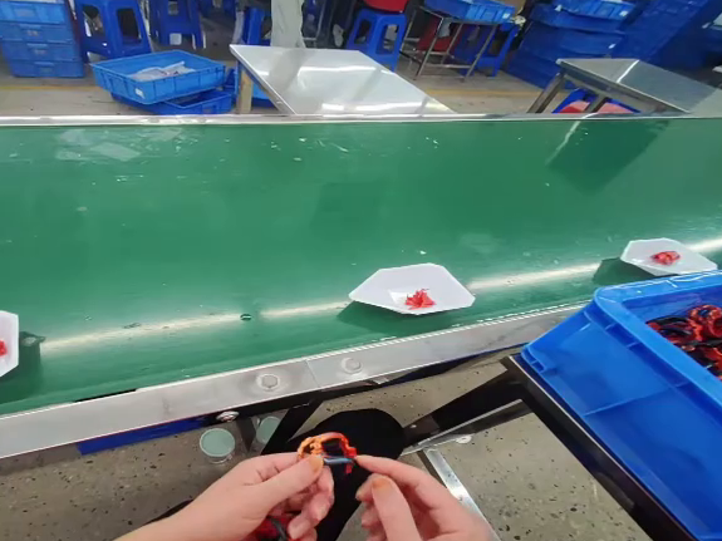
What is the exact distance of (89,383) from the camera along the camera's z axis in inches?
10.85

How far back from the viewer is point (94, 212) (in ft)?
1.464

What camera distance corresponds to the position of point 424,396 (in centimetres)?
117.5

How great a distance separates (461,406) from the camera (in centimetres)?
52.5

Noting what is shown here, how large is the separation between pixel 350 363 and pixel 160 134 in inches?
22.77

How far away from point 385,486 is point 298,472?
5.7cm

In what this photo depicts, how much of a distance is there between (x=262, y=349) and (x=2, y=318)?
0.227 meters

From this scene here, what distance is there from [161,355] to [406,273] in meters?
0.280

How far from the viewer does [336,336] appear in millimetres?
386

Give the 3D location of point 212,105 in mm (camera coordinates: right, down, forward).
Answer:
(-854, -1231, 2288)

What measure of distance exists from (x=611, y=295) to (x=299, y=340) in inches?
10.30

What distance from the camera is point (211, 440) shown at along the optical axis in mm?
720

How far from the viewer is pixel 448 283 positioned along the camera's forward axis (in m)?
0.464

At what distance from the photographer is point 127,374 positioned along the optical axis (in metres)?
0.289

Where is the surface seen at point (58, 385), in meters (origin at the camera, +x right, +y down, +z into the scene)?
(-0.248, 0.125, 0.269)

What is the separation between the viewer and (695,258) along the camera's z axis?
26.21 inches

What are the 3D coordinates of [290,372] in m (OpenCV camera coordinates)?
(-0.060, 0.119, 0.327)
